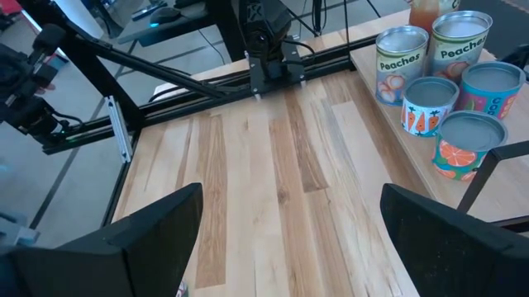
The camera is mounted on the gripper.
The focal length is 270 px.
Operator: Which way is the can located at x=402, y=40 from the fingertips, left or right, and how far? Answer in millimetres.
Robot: About 180 mm right.
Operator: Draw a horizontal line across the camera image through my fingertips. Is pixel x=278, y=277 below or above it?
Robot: Pixel x=278, y=277 appears below the fingertips in the camera image.
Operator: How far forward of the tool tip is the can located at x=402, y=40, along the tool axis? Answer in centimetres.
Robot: Still 31.3 cm.
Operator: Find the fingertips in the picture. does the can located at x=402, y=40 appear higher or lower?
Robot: The can located at x=402, y=40 is higher in the picture.
